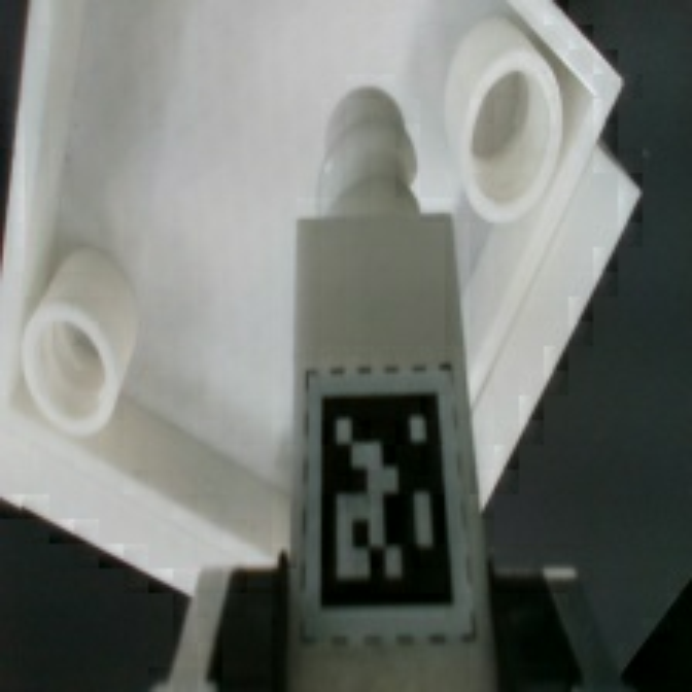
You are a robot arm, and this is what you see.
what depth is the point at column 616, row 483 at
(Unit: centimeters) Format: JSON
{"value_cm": 24.5}

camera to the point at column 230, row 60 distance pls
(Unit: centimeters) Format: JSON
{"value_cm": 17.4}

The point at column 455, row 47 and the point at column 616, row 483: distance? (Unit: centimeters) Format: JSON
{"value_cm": 15.4}

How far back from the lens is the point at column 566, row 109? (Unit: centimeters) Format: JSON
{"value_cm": 16.2}

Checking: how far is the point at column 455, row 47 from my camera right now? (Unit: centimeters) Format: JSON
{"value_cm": 17.6}

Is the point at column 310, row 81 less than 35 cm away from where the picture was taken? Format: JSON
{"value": true}

